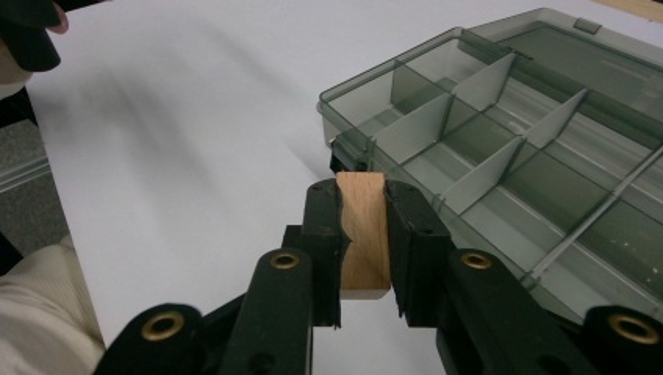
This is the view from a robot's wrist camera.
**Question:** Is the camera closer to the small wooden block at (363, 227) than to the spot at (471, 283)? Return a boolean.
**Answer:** false

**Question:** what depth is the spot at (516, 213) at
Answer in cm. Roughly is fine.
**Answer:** 20 centimetres

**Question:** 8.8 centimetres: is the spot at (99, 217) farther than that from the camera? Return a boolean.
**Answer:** true

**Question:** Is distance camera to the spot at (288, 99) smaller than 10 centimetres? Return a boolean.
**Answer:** false

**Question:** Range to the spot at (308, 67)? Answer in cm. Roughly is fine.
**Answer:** 29 centimetres

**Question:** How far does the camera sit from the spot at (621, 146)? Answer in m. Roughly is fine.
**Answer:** 0.21 metres

